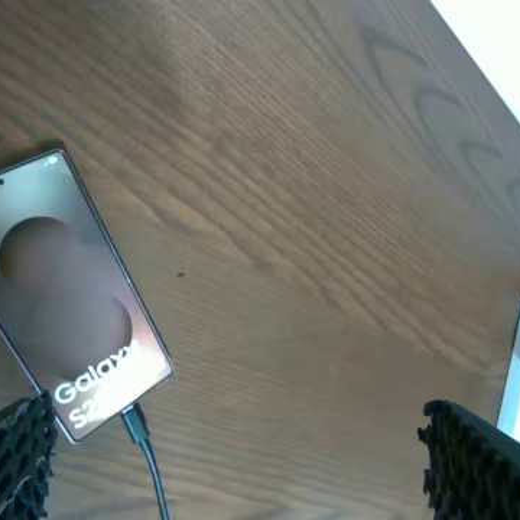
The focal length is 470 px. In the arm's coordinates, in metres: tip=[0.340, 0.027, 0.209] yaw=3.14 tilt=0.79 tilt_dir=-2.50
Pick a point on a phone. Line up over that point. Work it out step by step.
Phone: at (19, 226)
Going straight down, the gripper lands at: (12, 314)
Gap right in the image ~ 0.003 m
Gap up in the image ~ 0.049 m
Image right, in the arm's axes = (cos(yaw), sin(yaw)) = (cos(3.14), sin(3.14)) = (-1.000, 0.002)
Image up, in the arm's axes = (-sin(yaw), cos(yaw)) = (-0.002, -1.000)
Move = gap right * image right + gap up * image up = 0.003 * (-1.000, 0.002) + 0.049 * (-0.002, -1.000) = (-0.003, -0.049) m
Target = tip + move = (0.340, 0.027) + (-0.003, -0.049) = (0.337, -0.022) m
Distance to move = sqrt((-0.003)**2 + (-0.049)**2) = 0.049 m
Lined up before moving (within 0.02 m)? 0.049 >= 0.02, so no
